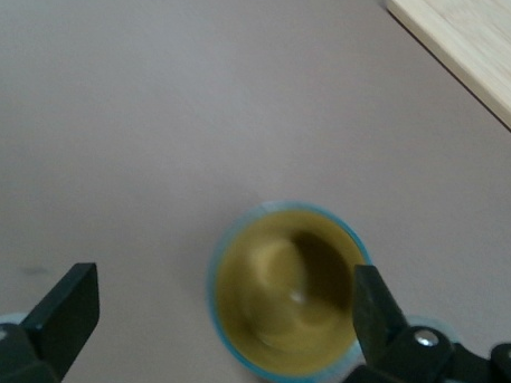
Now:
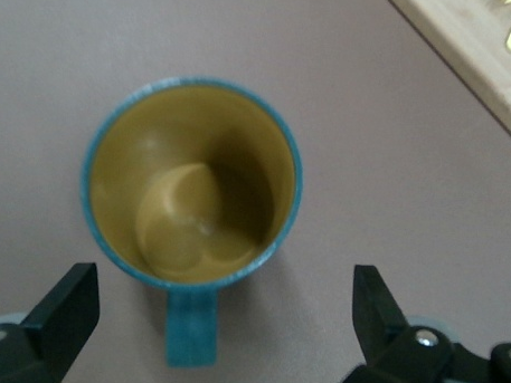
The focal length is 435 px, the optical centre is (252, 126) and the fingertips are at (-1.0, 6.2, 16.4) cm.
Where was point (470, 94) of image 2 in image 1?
out of view
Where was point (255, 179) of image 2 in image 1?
[335, 254]
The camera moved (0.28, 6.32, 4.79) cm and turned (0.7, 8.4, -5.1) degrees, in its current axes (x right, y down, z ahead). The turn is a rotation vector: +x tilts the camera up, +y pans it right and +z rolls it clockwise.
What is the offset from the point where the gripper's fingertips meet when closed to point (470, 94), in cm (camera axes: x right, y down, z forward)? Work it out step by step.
Match in image 1: out of view, so can't triangulate
Depth by eye: about 30.4 cm
Right of the camera = (x - centre x) * depth / focal length = (470 - 252) * 30.4 / 435 = 15.2 cm
Down from the camera = (y - centre y) * depth / focal length = (94 - 126) * 30.4 / 435 = -2.2 cm
Offset = (right, down, depth) - fingertips = (15.2, -2.2, 30.4) - (-1.0, 6.2, 16.4) = (16.2, -8.4, 14.0) cm
Would the fingertips close on that exact spot? no
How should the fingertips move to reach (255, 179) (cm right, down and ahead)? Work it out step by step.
Match in image 1: (335, 254)
Lens distortion: small
Corrected for the turn = (335, 254) rotated by (-0.7, -8.4, 5.1) degrees = (259, 262)
Disparity in y = 262 - 179 = 83 px
Pixels from centre = 262 - 126 = 136 px
Depth = (focal length * move down - pixels from centre * move ahead) / disparity = (435 * 6.32 - 136 * 4.79) / 83 = (2749.2 - 651.44) / 83 = 2097.76 / 83 = 25.3 cm
Right of the camera = (x - centre x) * depth / focal length = (255 - 252) * 25.3 / 435 = 0.2 cm
Down from the camera = (y - centre y) * depth / focal length = (179 - 126) * 25.3 / 435 = 3.1 cm
Offset = (right, down, depth) - fingertips = (0.2, 3.1, 25.3) - (-1.0, 6.2, 16.4) = (1.2, -3.1, 8.9) cm
Would the fingertips close on that exact spot? no
